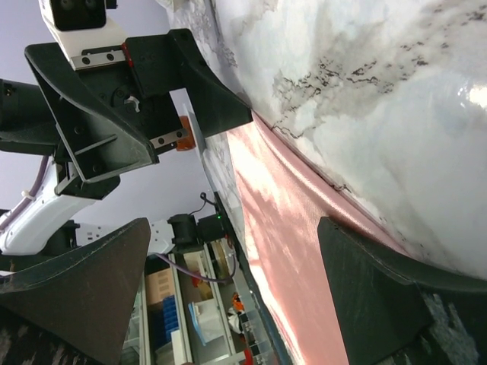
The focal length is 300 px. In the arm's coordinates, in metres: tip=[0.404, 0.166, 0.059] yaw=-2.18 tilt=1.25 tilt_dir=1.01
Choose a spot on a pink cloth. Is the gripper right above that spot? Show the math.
Pink cloth: pixel (284, 197)
Where the gripper would land: (311, 200)
Error right in the image: about -0.027 m
Error up in the image: about -0.033 m
Image right, in the arm's axes = (cos(yaw), sin(yaw)) = (cos(-2.18), sin(-2.18)) = (-0.572, -0.820)
Image up, in the arm's axes = (-sin(yaw), cos(yaw)) = (0.820, -0.572)
Move = error right * image right + error up * image up = -0.027 * (-0.572, -0.820) + (-0.033) * (0.820, -0.572) = (-0.012, 0.041) m
Target = tip + move = (0.404, 0.166) + (-0.012, 0.041) = (0.392, 0.207) m
Distance to move = sqrt((-0.012)^2 + 0.041^2) = 0.043 m
Lined up (within 0.02 m)? 0.043 >= 0.02, so no
